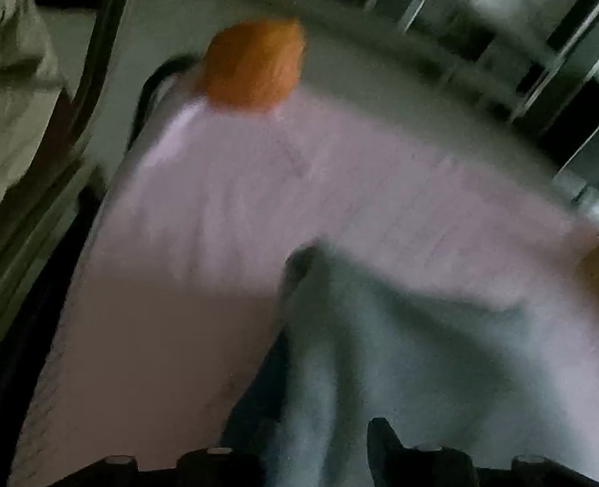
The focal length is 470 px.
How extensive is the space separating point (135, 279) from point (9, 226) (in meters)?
0.09

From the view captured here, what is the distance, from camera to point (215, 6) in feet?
5.89

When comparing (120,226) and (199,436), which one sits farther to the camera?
(120,226)

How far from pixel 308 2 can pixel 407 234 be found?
2002 mm

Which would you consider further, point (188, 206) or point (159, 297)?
point (188, 206)

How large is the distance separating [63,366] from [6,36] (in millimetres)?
206

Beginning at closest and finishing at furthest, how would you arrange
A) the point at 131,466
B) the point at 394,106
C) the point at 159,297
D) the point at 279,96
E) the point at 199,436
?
the point at 131,466 → the point at 199,436 → the point at 159,297 → the point at 279,96 → the point at 394,106

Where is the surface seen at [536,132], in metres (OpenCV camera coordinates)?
(1.265, -0.649, 2.264)

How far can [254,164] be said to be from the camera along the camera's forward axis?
40.0 centimetres

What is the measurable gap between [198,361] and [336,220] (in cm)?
18.8

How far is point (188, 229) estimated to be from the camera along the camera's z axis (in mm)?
314

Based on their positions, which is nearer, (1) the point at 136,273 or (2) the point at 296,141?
(1) the point at 136,273

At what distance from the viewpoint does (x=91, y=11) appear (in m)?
0.32

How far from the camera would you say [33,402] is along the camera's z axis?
192 millimetres

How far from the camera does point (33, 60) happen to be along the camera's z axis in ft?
0.81

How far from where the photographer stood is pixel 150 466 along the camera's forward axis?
0.641ft

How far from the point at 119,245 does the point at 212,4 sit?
1.88 m

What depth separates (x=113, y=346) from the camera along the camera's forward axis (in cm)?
23.2

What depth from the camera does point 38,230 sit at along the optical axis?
0.25 meters

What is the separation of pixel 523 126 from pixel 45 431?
256.3cm

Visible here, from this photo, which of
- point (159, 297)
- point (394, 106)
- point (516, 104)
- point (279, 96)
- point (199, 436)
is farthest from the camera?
point (516, 104)

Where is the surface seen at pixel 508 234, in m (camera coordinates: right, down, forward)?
(0.250, -0.017, 0.522)

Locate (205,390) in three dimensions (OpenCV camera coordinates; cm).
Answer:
(-5.1, 7.7, 23.7)
